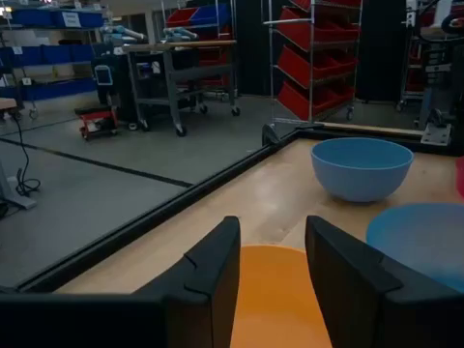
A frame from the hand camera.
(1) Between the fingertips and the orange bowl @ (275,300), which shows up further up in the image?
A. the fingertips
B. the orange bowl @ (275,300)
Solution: A
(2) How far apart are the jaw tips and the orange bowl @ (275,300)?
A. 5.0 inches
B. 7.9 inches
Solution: B
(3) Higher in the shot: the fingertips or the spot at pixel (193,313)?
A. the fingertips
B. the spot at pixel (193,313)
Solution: A
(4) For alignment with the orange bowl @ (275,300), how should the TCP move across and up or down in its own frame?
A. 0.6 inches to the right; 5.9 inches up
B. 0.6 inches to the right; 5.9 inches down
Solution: B
